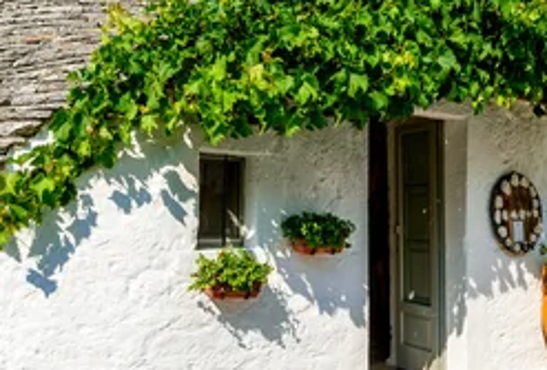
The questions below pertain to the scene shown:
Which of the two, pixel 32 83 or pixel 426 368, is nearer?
pixel 32 83

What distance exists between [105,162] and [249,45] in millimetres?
1335

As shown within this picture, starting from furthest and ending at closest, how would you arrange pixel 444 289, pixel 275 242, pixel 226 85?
pixel 444 289, pixel 275 242, pixel 226 85

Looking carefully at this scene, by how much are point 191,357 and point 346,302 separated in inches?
58.6

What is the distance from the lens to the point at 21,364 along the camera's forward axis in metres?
4.71

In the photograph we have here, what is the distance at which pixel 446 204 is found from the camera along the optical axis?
664cm

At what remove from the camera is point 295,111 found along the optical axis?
473cm

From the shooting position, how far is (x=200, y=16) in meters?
4.74

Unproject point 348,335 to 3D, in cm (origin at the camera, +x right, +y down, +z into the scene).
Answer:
(66, 130, 570)

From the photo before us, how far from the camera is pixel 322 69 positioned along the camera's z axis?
4.79m

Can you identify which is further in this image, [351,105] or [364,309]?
[364,309]

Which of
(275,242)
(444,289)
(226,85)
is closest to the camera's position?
(226,85)

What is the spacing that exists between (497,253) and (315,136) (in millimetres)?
2421

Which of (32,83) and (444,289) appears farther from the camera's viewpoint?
(444,289)

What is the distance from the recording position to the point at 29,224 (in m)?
4.68

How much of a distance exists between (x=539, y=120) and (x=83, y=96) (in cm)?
485

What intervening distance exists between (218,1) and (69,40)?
1.74m

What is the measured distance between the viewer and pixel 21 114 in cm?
500

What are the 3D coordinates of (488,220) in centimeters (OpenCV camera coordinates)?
(217, 34, 648)

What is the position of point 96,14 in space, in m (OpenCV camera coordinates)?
(-1.68, -1.63, 6.07)

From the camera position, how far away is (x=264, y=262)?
525 cm

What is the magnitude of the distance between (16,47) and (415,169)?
4.29 meters

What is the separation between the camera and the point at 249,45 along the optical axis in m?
4.65
